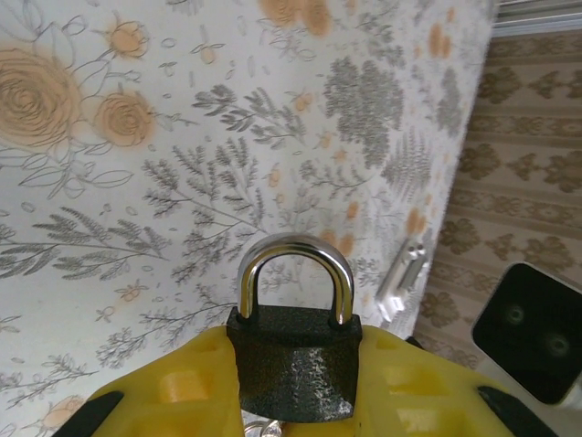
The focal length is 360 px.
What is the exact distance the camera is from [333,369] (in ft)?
0.264

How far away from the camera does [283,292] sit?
318 millimetres

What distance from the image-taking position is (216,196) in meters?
0.240

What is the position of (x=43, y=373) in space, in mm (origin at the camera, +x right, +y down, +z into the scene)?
(-126, 79, 180)

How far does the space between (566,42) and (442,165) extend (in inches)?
11.94

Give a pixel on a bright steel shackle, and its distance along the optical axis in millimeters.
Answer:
[342,283], 80 millimeters

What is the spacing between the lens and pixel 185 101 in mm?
207

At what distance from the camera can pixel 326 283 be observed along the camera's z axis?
371 millimetres

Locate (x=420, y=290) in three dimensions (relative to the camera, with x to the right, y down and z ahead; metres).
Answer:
(0.224, 0.124, 0.610)

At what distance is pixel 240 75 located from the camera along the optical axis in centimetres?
23.3

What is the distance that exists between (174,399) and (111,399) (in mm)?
12

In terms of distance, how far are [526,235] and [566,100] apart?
23.0 centimetres

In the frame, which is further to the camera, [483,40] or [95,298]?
[483,40]

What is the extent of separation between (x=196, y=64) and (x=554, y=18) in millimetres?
665

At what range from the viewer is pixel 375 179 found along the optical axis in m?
0.404

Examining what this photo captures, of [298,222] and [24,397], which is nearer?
[24,397]

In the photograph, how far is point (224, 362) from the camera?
75mm

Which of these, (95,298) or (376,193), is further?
(376,193)
